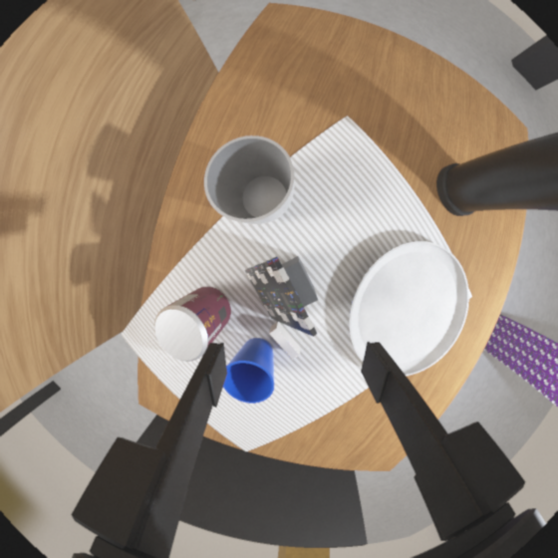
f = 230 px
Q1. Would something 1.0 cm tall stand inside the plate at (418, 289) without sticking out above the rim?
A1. Yes

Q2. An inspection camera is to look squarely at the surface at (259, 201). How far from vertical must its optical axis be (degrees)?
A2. 0°

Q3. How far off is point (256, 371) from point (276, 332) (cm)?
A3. 8.0 cm

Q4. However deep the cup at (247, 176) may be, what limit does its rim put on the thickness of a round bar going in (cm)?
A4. 8.0 cm

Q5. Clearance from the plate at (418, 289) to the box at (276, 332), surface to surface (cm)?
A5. 8.1 cm

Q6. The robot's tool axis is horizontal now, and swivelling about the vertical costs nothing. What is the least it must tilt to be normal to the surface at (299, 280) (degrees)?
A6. 90°

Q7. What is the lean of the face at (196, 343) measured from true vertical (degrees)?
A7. 90°

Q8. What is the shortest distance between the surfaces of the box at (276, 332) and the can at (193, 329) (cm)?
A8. 6.5 cm

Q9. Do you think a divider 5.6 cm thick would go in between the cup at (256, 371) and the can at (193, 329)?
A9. No

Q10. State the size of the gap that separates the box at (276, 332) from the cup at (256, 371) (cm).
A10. 1.8 cm

